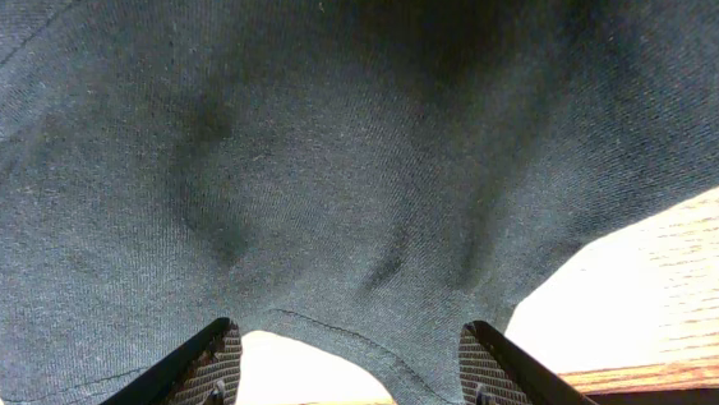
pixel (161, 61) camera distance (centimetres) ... 8.3
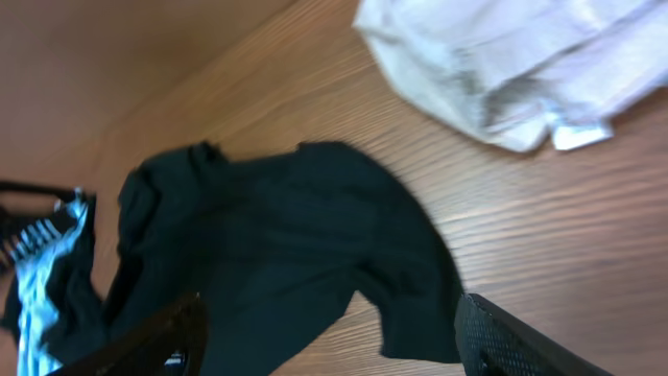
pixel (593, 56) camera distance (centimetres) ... 24.9
